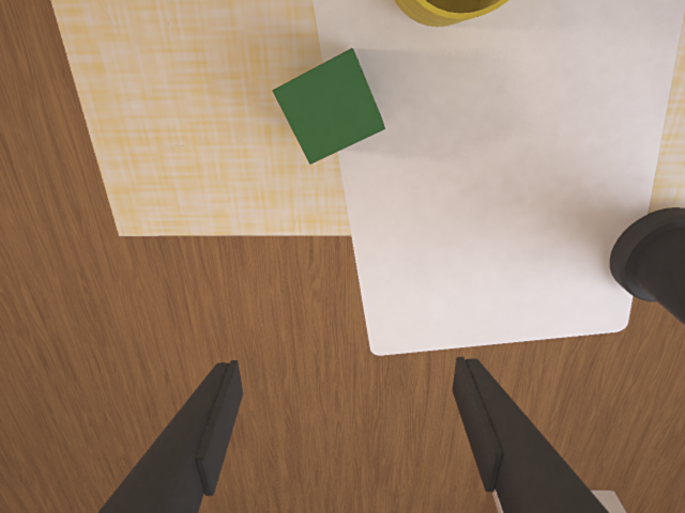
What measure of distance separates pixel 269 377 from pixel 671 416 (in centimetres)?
136.6

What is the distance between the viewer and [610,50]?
0.313 m

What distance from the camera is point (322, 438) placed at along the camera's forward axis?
1493mm

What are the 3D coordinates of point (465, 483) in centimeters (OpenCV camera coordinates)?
(47.4, 88.0, 157.4)

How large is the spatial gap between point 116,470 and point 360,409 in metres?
1.037

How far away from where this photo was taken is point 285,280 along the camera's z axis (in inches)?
47.12

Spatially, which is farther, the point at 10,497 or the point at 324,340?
the point at 10,497

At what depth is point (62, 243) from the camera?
3.840ft

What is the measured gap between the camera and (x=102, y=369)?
1.383 m

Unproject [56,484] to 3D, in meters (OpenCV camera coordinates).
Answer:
(-1.182, 0.944, 1.679)

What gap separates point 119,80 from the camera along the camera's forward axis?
0.337 metres

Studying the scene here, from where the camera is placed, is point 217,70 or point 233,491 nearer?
point 217,70

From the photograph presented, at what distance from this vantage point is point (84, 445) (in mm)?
1562

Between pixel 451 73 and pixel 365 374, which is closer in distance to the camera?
pixel 451 73

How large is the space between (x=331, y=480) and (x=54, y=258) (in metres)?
1.254

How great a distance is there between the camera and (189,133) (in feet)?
1.161

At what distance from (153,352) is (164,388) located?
160mm
